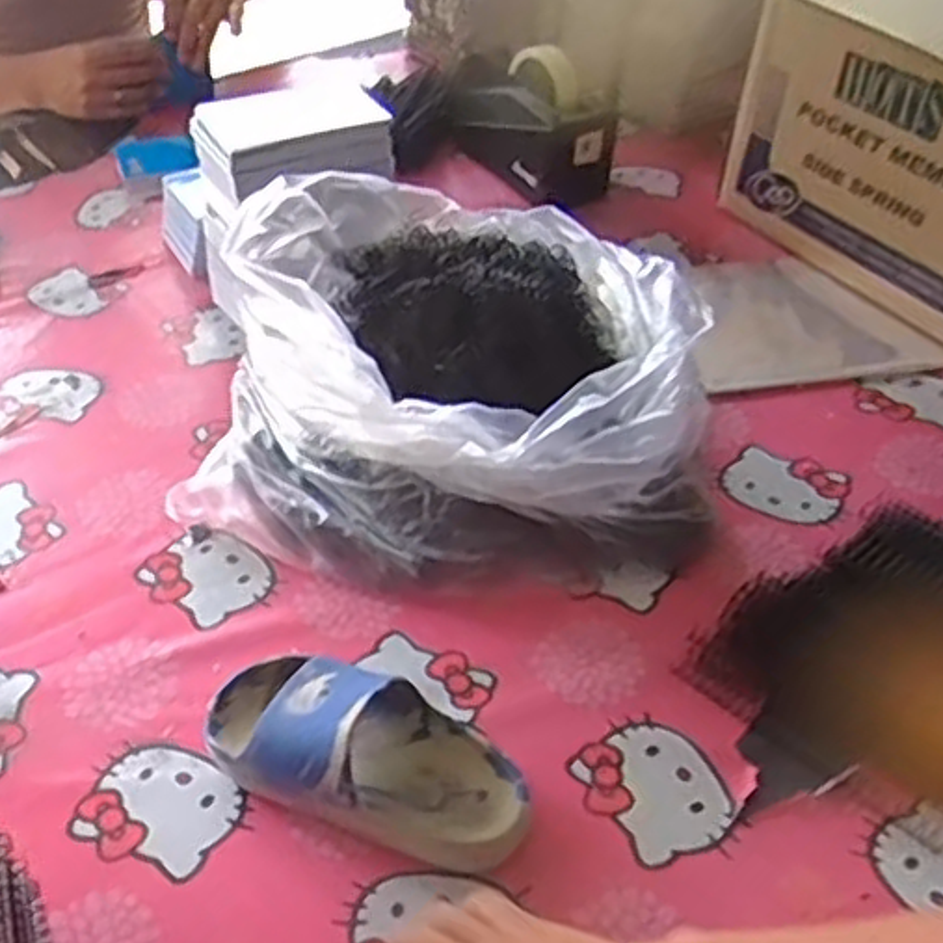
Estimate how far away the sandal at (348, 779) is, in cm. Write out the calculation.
Edge pixels: (214, 695), (530, 822)
Actual size ≈ 18.0 cm
Size in the image = sqrt((530 - 214)^2 + (822 - 695)^2) = 341 px
Focal length ≈ 1080 px
Depth = focal length * actual size / size in the image = 1080 * 18.0 / 341 = 57.0 cm
